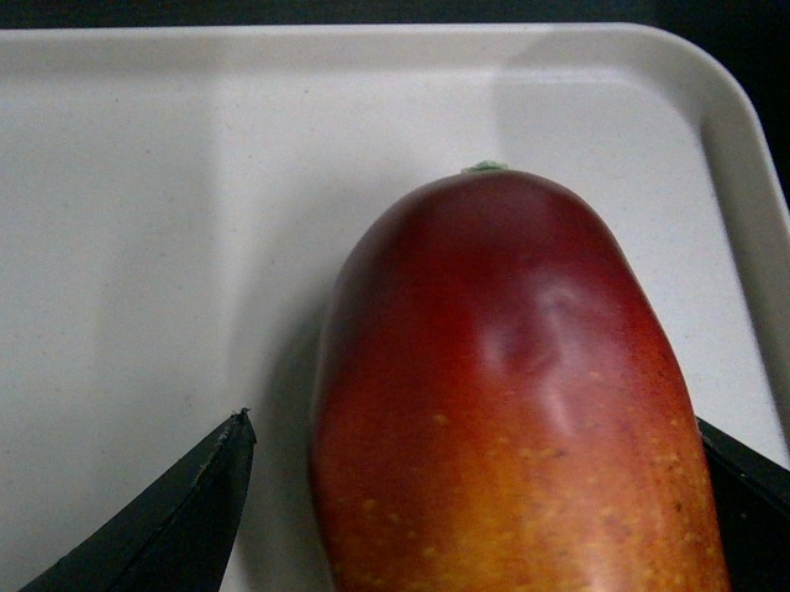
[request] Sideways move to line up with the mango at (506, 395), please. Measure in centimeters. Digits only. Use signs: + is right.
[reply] 0.4
